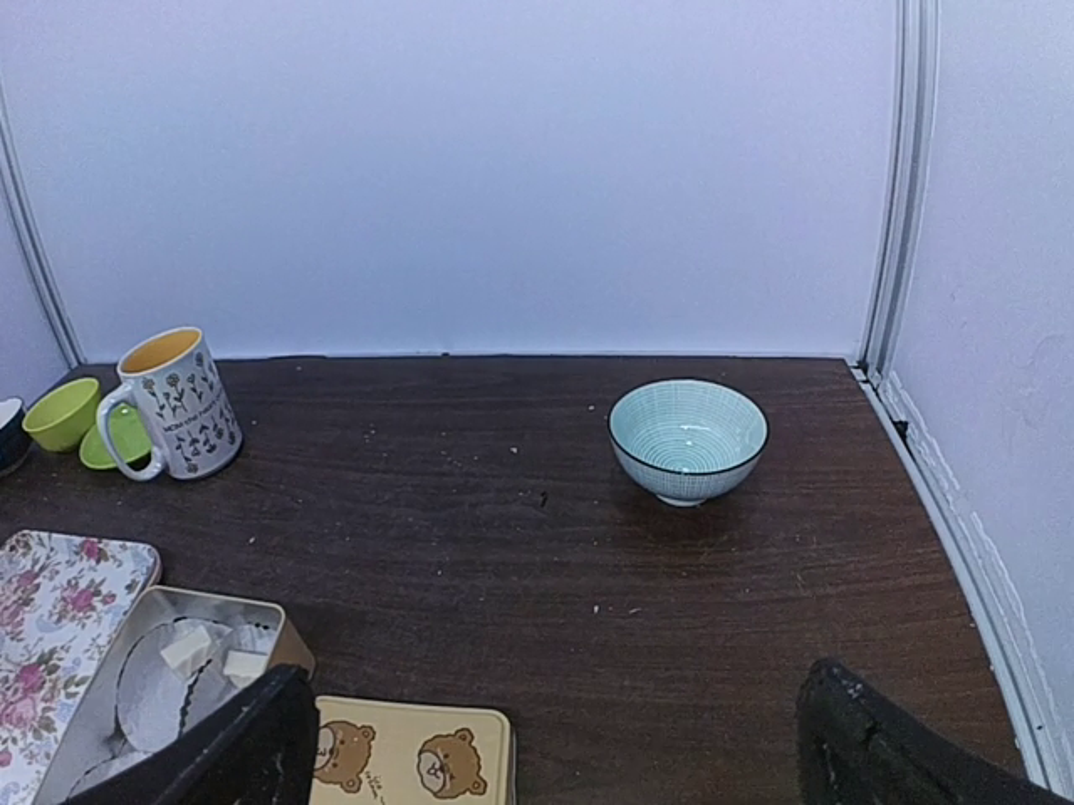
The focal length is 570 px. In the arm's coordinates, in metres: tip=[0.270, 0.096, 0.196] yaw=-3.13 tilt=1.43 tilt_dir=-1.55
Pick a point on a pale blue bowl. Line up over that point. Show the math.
Pale blue bowl: at (688, 440)
Spot straight below the gripper: below the image
Error right in the image ~ 0.093 m
Error up in the image ~ 0.291 m
Image right, in the arm's axes = (cos(yaw), sin(yaw)) = (cos(-3.13), sin(-3.13)) = (-1.000, -0.012)
Image up, in the arm's axes = (-sin(yaw), cos(yaw)) = (0.012, -1.000)
Move = error right * image right + error up * image up = 0.093 * (-1.000, -0.012) + 0.291 * (0.012, -1.000) = (-0.090, -0.292) m
Target = tip + move = (0.270, 0.096) + (-0.090, -0.292) = (0.180, -0.196) m
Distance to move = sqrt((-0.090)**2 + (-0.292)**2) = 0.306 m
Lined up before moving (within 0.02 m)? 0.306 >= 0.02, so no
